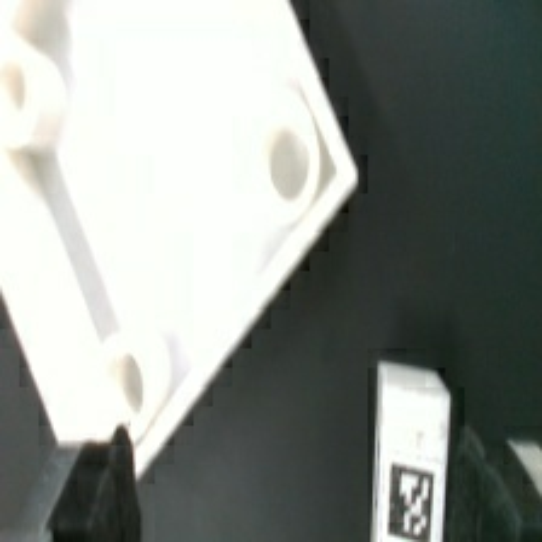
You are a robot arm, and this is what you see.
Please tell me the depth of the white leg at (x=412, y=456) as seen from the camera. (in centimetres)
18.4 cm
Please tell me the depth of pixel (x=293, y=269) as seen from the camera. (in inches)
8.6 in
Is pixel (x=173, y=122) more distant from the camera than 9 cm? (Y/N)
Y
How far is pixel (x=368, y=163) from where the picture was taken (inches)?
8.2 in
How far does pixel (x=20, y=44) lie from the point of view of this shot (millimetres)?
220 mm
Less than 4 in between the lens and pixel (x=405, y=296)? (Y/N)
N
